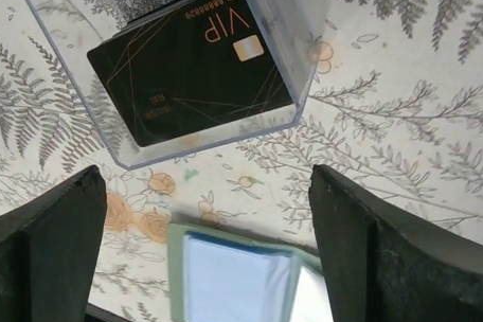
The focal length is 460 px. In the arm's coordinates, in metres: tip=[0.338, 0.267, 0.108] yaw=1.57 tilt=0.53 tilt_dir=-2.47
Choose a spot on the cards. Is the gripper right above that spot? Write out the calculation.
Cards: pixel (201, 76)
Where the gripper would land: (253, 105)
Error right in the picture: about -0.024 m
Error up in the picture: about 0.010 m
Picture right, in the arm's axes = (cos(yaw), sin(yaw)) = (cos(1.57), sin(1.57)) = (0.001, 1.000)
Picture up, in the arm's axes = (-sin(yaw), cos(yaw)) = (-1.000, 0.001)
Move = error right * picture right + error up * picture up = -0.024 * (0.001, 1.000) + 0.010 * (-1.000, 0.001) = (-0.010, -0.024) m
Goal = tip + move = (0.338, 0.267) + (-0.010, -0.024) = (0.328, 0.243) m
Length of the move = sqrt((-0.010)^2 + (-0.024)^2) = 0.026 m
Lined up (within 0.02 m)? 0.026 >= 0.02, so no
